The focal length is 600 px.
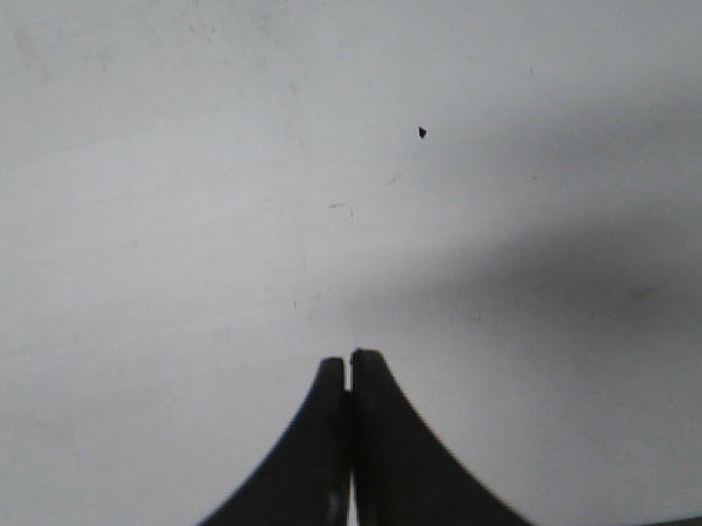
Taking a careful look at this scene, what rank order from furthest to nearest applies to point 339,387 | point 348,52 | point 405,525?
point 348,52, point 339,387, point 405,525

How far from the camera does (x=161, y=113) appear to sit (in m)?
0.31

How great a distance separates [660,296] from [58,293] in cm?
31.2

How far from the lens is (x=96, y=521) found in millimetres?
341

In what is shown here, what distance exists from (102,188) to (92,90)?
0.165 feet

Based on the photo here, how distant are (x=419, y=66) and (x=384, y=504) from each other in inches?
10.35

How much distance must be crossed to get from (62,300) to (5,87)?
0.11 meters

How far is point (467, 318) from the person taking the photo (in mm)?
315

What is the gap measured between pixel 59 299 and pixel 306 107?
6.56 inches

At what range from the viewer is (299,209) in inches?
12.32

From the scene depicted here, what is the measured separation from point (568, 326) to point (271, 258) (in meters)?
0.16

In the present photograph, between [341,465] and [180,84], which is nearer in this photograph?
[341,465]

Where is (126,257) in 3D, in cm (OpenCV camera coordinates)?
(-11.9, -0.3, 32.1)

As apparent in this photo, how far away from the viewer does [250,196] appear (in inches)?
12.34

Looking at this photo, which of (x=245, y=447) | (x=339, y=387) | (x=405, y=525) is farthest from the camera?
(x=245, y=447)

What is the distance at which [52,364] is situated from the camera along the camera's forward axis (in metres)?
0.33

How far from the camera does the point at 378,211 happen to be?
0.31 m

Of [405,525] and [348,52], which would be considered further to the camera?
[348,52]

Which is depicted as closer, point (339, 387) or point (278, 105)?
point (339, 387)

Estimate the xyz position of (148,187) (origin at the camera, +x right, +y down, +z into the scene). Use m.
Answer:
(-0.106, -0.040, 0.315)

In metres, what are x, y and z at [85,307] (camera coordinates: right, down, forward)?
(-0.142, 0.024, 0.325)

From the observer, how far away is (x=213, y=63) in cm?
30.5

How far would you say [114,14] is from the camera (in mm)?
303
